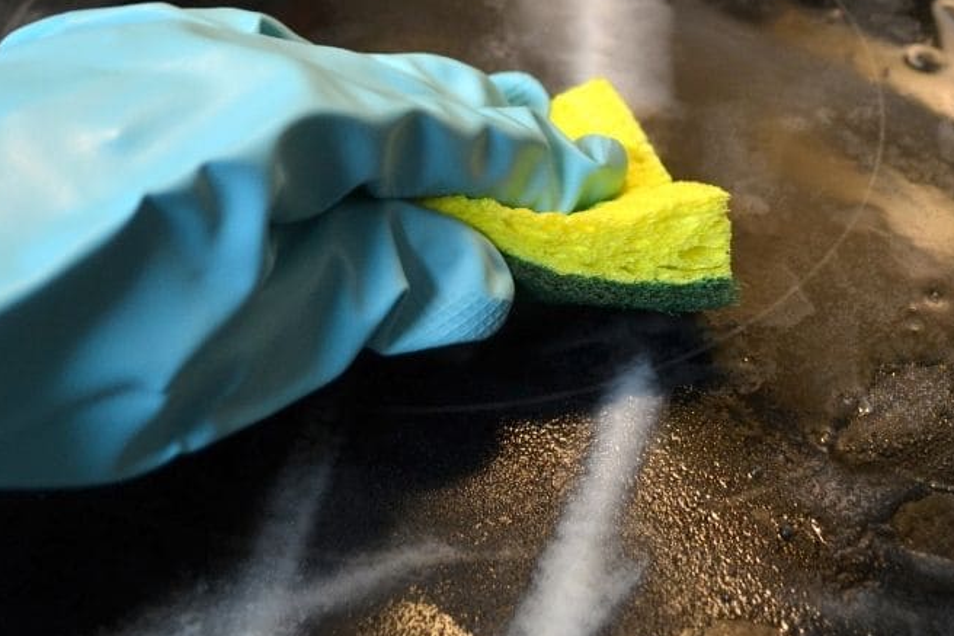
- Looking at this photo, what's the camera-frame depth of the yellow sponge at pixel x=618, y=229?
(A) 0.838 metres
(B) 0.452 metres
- B
